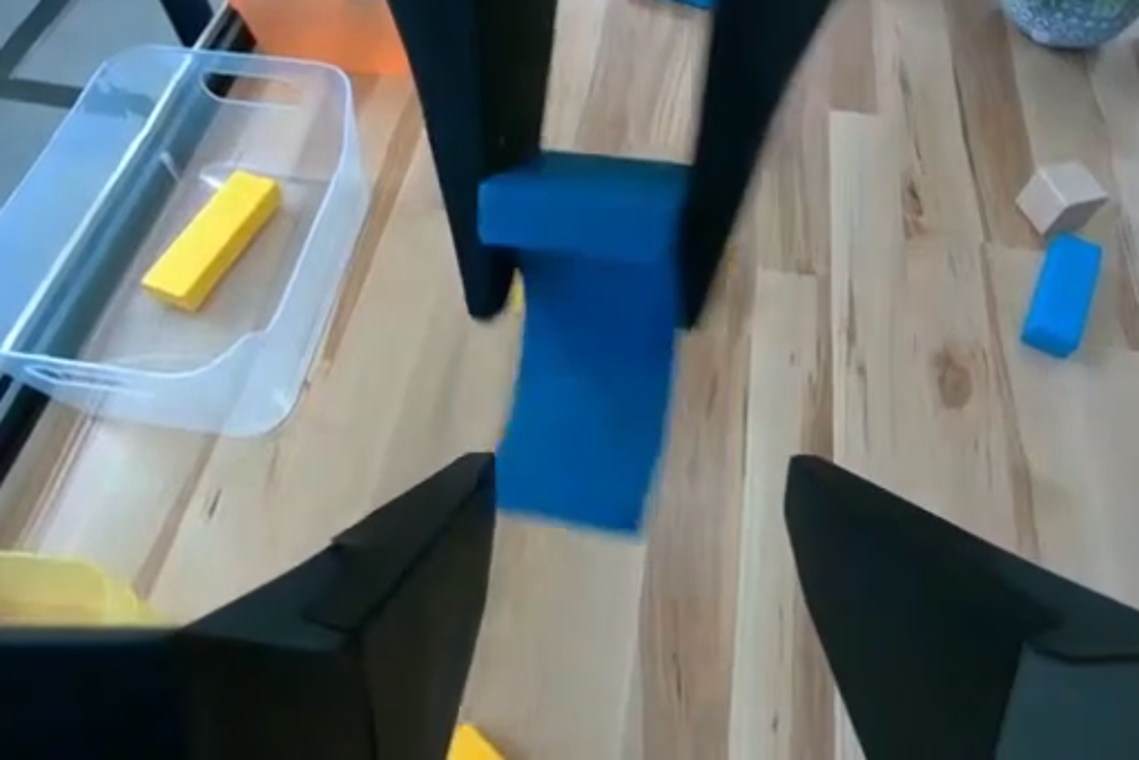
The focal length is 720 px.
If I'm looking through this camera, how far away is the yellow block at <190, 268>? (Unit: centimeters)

39.9

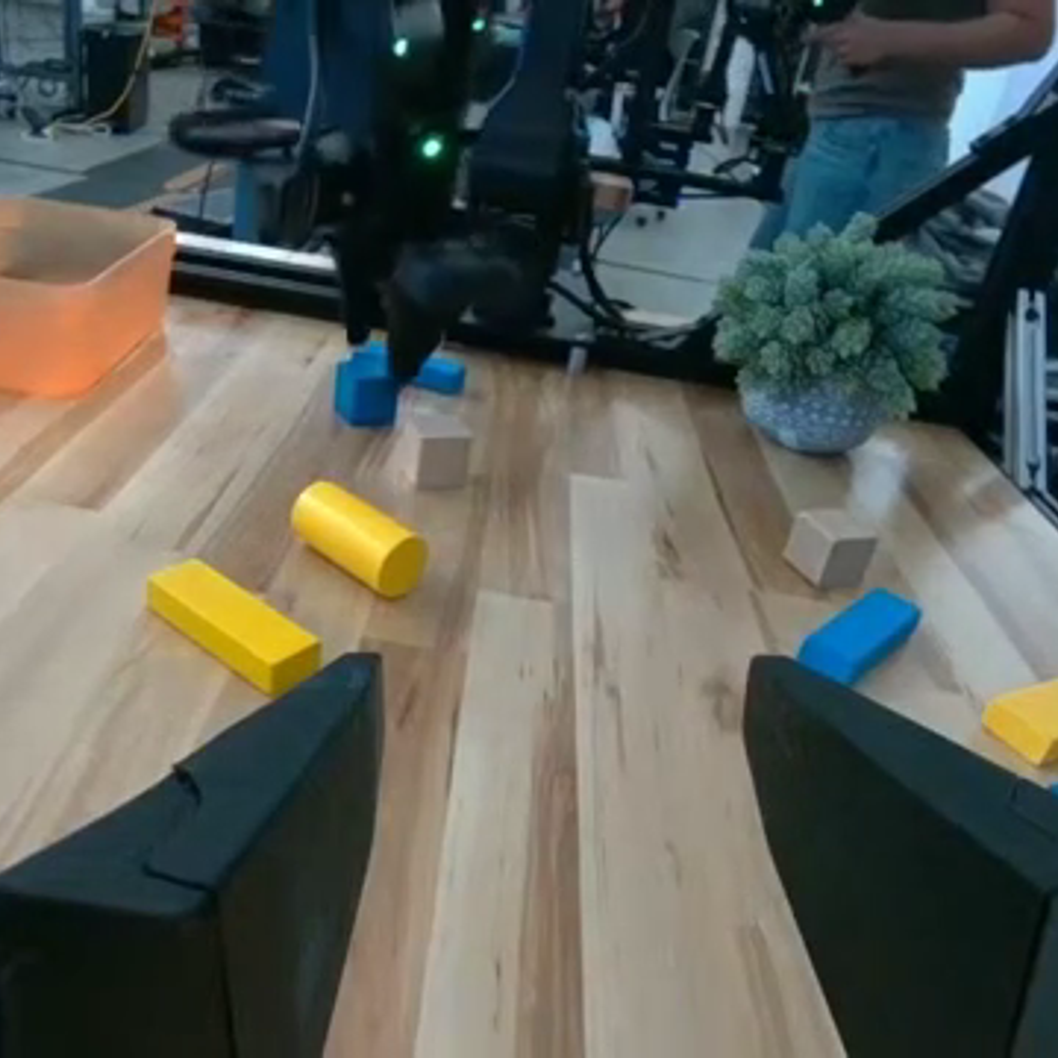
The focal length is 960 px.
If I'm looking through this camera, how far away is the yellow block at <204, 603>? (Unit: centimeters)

36.7

